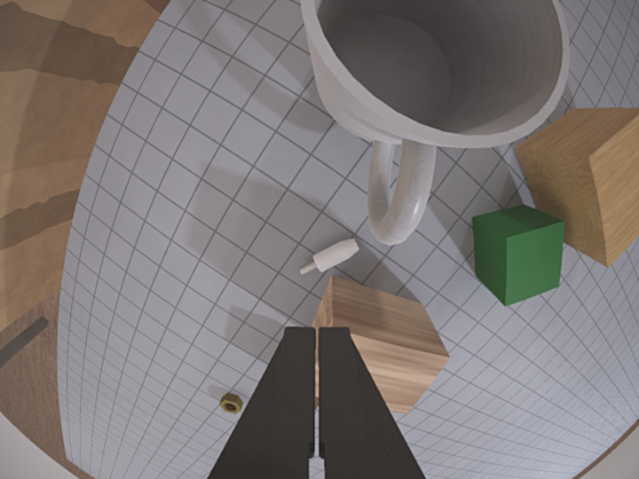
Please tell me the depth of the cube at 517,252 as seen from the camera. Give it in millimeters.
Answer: 123
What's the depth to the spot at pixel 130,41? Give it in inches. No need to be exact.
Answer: 17
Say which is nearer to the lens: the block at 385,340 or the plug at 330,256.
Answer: block
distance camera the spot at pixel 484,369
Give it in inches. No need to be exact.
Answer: 8
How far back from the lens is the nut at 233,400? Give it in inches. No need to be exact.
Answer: 8
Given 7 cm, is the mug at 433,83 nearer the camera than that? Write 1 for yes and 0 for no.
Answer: 0
